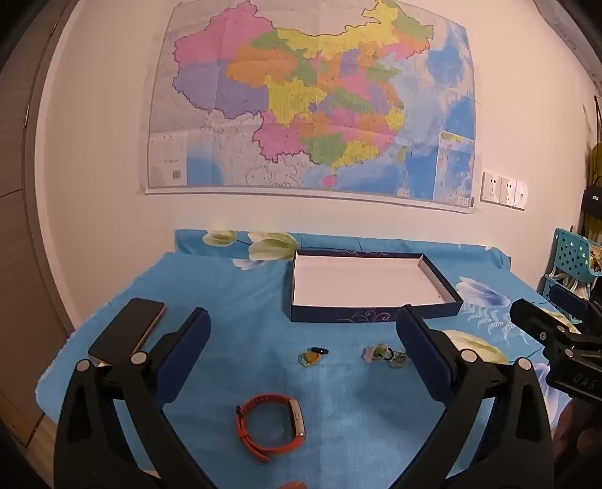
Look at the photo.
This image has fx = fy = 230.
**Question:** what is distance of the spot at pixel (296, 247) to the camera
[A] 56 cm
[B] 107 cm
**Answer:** [A] 56 cm

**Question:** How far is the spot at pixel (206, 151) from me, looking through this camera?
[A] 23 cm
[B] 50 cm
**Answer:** [B] 50 cm

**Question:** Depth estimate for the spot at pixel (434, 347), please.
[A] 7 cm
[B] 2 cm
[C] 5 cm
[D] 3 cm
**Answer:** [A] 7 cm

